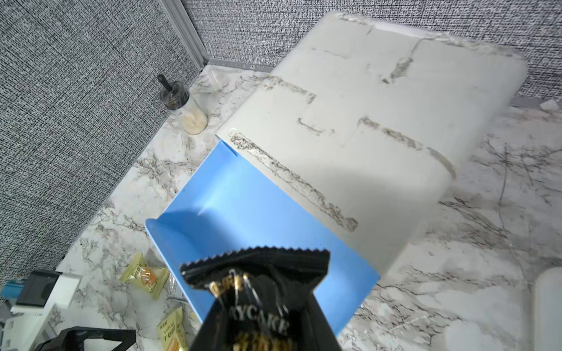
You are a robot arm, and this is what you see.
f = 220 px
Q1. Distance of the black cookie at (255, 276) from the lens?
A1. About 76 mm

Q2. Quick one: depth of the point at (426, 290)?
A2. About 321 mm

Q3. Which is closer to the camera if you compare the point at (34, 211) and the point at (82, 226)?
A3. The point at (34, 211)

